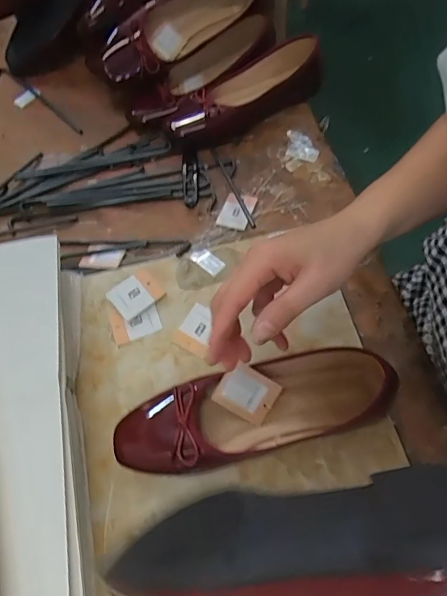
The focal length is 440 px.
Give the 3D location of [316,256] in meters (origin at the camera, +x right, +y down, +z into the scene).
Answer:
(0.065, -0.029, 0.311)

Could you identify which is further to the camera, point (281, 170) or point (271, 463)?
point (281, 170)

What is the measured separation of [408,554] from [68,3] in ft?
2.628

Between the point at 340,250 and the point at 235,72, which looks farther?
the point at 235,72

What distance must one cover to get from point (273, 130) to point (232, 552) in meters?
0.533

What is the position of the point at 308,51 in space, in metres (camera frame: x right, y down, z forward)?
(0.121, -0.350, 0.628)

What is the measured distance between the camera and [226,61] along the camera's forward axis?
664 mm

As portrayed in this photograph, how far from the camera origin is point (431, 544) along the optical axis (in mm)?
184

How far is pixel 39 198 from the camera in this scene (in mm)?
576

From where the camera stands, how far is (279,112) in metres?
0.617

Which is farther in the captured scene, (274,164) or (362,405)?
(274,164)

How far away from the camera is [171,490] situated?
16.13 inches

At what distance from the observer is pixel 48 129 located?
2.180ft

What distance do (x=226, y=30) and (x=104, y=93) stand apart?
19.3cm

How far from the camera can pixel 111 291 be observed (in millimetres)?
486

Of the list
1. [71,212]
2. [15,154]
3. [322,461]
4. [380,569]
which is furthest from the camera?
[15,154]

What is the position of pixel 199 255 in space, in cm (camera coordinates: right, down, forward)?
(-2.8, -4.8, 50.6)

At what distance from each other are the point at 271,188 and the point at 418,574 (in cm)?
44.8

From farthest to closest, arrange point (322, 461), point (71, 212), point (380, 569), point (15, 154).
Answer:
point (15, 154), point (71, 212), point (322, 461), point (380, 569)

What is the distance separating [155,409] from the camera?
407mm

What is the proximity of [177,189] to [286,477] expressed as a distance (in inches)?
14.19

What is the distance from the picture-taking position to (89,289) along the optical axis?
1.619 ft

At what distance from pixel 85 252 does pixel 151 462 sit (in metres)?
0.265
